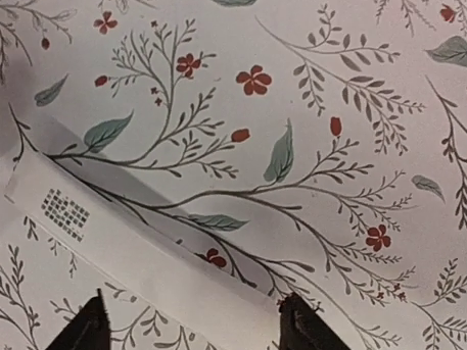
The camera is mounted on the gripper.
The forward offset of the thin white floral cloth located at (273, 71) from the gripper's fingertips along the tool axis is 109 mm.
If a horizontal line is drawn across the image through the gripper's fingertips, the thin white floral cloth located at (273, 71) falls above it.
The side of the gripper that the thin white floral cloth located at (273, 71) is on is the right.
